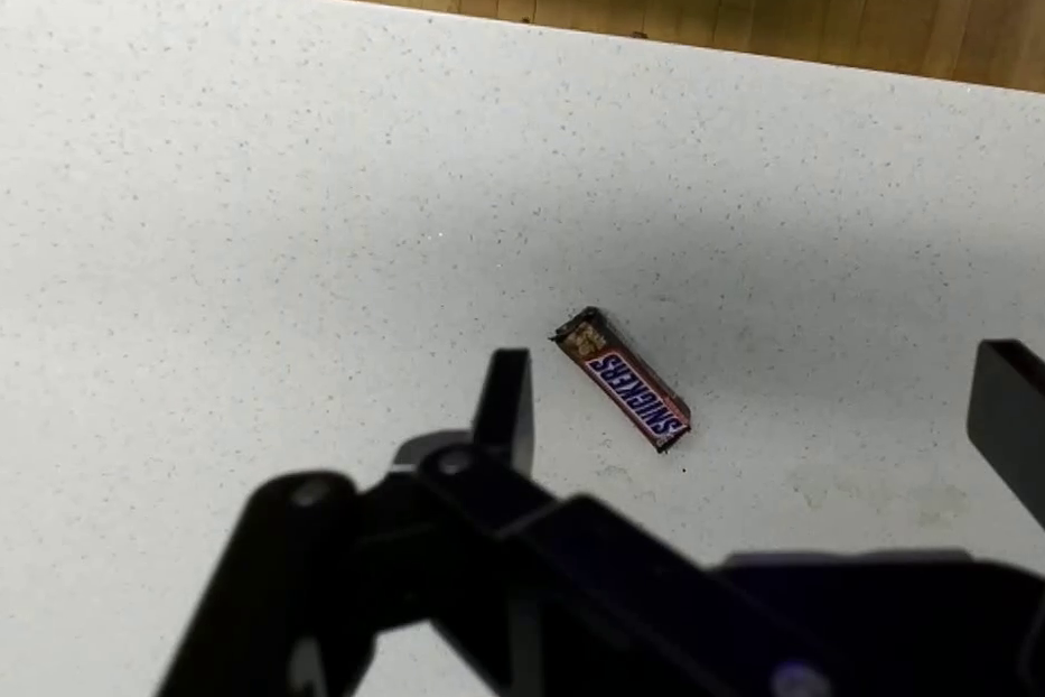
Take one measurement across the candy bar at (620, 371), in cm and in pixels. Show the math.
True span ≈ 11.2 cm
Edges: (570, 319), (682, 436)
Span in pixels = √((682 - 570)² + (436 - 319)²) = 162 px
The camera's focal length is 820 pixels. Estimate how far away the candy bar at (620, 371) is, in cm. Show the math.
Distance from the camera = focal length × true span / span in pixels = 820 × 11.2 / 162 = 56.7 cm
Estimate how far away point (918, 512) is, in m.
0.60
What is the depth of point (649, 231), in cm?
52.2
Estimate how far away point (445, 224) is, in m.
0.51
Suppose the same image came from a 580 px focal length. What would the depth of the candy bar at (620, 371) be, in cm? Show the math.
Distance from the camera = focal length × true span / span in pixels = 580 × 11.2 / 162 = 40.1 cm
